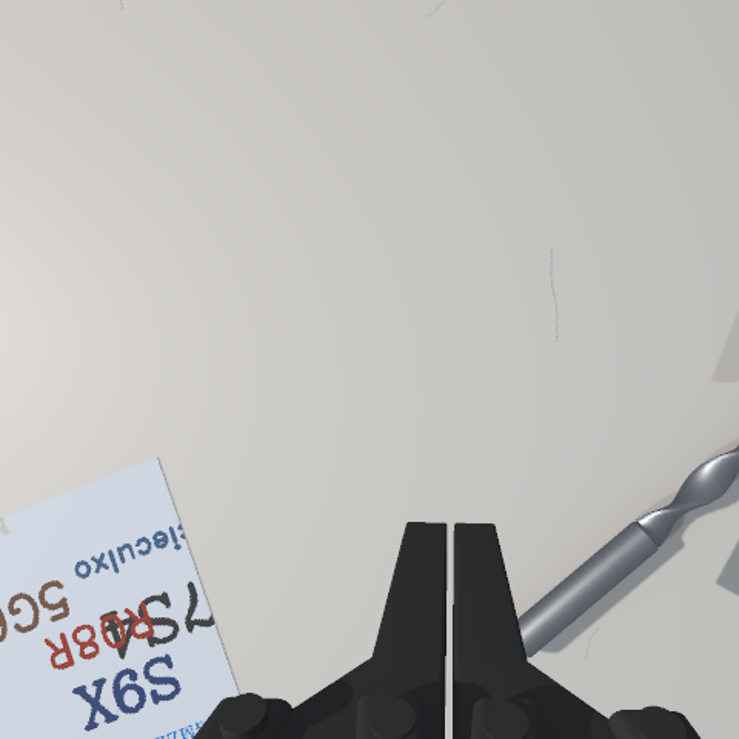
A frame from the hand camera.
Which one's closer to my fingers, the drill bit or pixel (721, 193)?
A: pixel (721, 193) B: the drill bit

B

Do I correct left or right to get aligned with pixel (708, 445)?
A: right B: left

A

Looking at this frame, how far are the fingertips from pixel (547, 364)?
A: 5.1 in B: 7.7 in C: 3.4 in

C

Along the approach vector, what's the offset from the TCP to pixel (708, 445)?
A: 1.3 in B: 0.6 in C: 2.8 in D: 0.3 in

C

